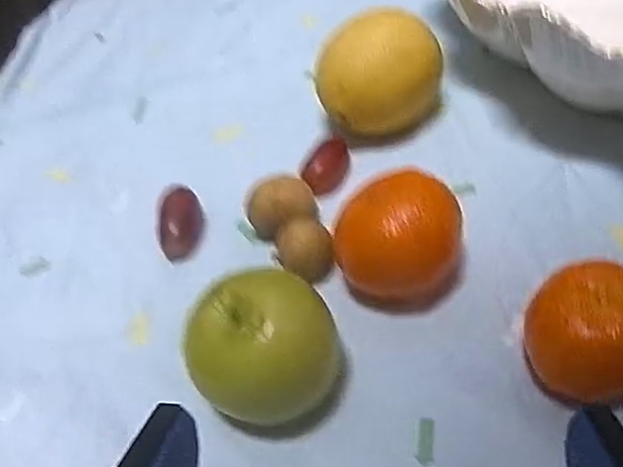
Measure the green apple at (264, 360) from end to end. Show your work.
True span ≈ 4.7 cm
Edges: (239, 273), (284, 424)
Span in pixels = √((284 − 239)² + (424 − 273)²) = 158 px
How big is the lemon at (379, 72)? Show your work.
True span ≈ 5.6 cm
Edges: (315, 72), (442, 72)
Span in pixels = 442 − 315 = 127 px
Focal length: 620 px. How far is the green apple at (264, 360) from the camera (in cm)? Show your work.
Depth = focal length × true span ÷ span in pixels = 620 × 4.7 ÷ 158 = 18.4 cm
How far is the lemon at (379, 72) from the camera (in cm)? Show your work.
Depth = focal length × true span ÷ span in pixels = 620 × 5.6 ÷ 127 = 27.3 cm
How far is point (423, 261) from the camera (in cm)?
20.4
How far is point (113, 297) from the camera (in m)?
0.236
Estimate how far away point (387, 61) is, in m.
0.254
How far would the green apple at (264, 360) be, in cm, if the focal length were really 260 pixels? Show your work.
Depth = focal length × true span ÷ span in pixels = 260 × 4.7 ÷ 158 = 7.7 cm
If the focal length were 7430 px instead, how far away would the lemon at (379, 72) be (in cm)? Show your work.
Depth = focal length × true span ÷ span in pixels = 7430 × 5.6 ÷ 127 = 327.6 cm
